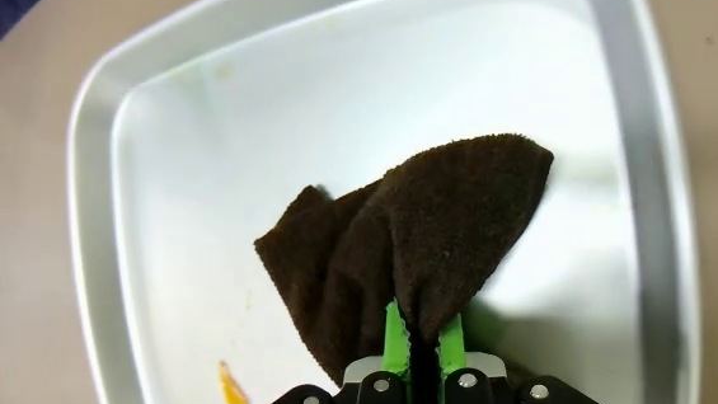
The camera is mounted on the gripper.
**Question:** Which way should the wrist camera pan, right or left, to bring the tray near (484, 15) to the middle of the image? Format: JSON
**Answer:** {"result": "right"}

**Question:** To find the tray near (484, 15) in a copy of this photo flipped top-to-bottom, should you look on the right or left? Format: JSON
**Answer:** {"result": "right"}

